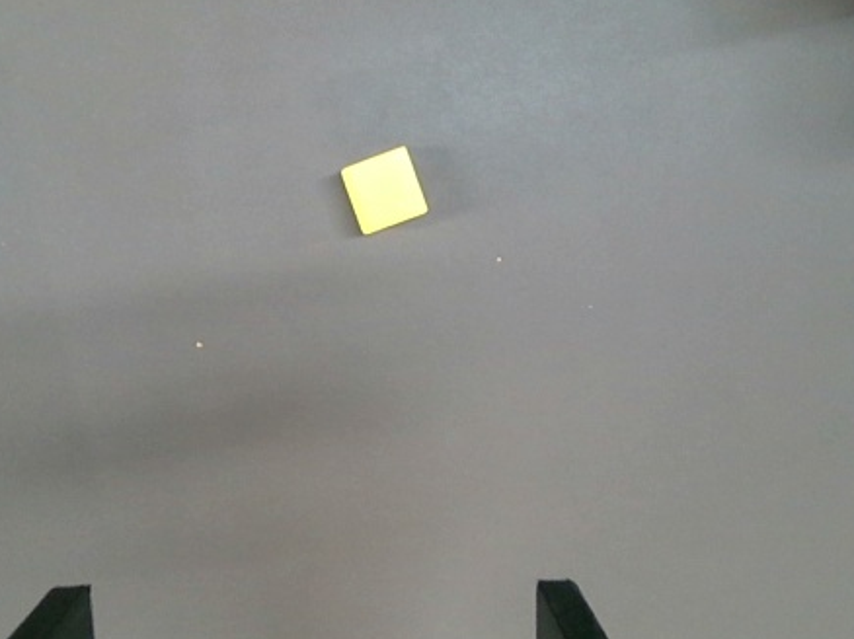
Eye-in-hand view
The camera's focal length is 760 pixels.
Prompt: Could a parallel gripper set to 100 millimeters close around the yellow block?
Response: yep

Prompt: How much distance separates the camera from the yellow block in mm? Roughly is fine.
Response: around 533 millimeters

